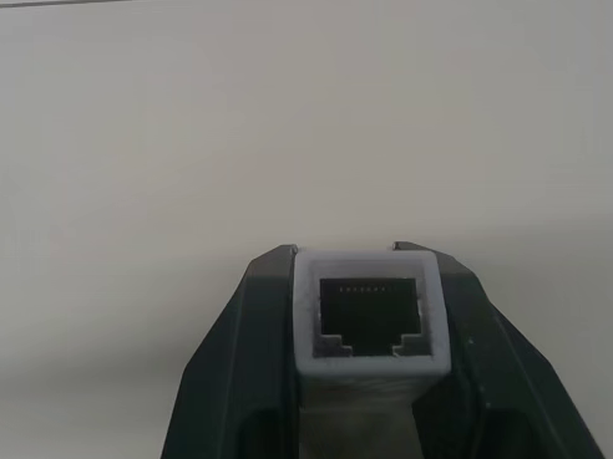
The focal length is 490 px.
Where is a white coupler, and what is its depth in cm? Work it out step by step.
Pixel: (371, 324)
Edges: (300, 380), (436, 380)
Size in the image = 436 - 300 = 136 px
Physical size ≈ 1.9 cm
Distance from the camera = focal length · physical size / size in the image = 490 · 1.9 / 136 = 6.8 cm
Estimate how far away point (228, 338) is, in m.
0.067
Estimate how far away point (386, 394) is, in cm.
7.5
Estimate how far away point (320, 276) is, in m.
0.071
